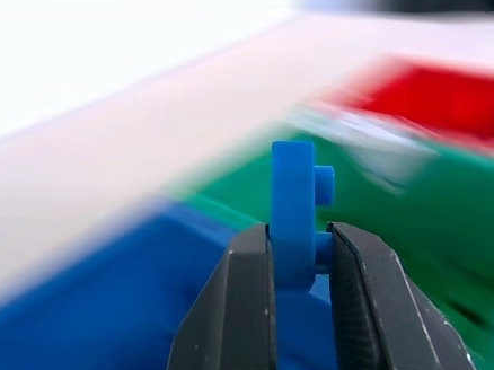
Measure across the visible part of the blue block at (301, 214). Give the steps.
Physical size ≈ 3.3 cm
Edge pixels: (300, 290), (302, 140)
Apparent size = √((302 − 300)² + (290 − 140)²) = 150 px
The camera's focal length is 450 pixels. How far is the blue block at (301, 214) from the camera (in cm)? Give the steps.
Distance from the camera = focal length × physical size ÷ apparent size = 450 × 3.3 ÷ 150 = 9.9 cm
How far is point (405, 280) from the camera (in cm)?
7.2
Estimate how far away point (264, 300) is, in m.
0.067
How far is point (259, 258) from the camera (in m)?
0.077
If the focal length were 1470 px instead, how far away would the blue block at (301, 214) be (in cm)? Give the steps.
Distance from the camera = focal length × physical size ÷ apparent size = 1470 × 3.3 ÷ 150 = 32.3 cm
